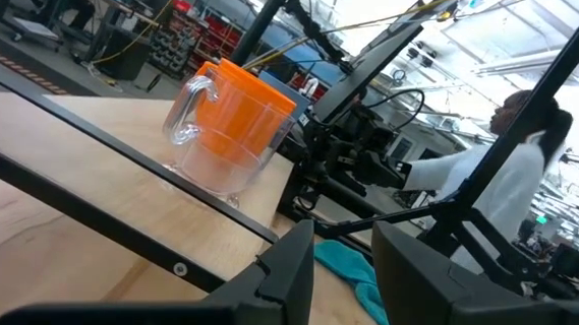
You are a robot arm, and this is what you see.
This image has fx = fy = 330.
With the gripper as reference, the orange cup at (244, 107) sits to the left.
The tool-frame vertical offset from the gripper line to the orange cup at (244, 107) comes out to 14 mm up.
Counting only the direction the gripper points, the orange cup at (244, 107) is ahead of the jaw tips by 199 mm.
